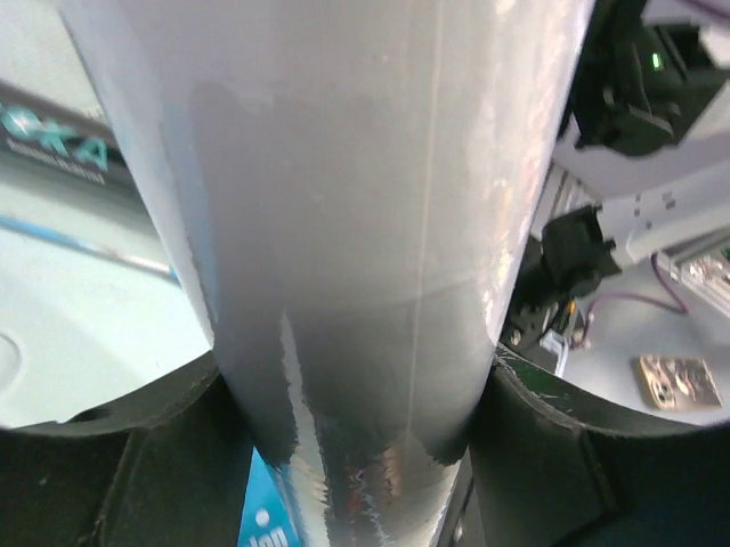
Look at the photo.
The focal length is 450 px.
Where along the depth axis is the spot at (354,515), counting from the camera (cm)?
11.6

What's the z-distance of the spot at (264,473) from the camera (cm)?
37.2

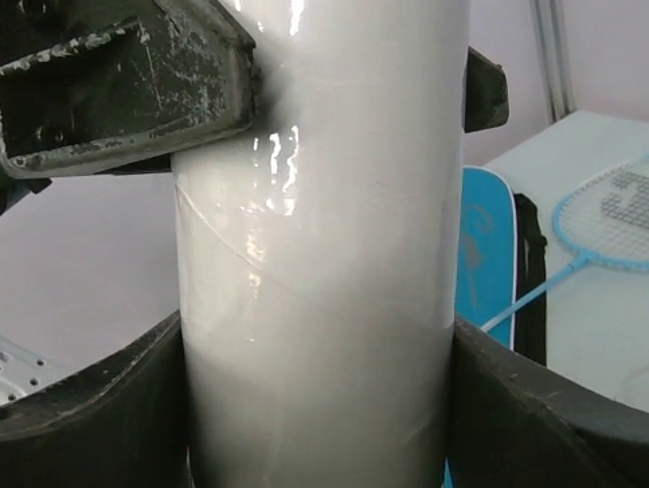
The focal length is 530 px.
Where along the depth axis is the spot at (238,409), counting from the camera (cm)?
9.7

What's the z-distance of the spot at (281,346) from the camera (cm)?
9.1

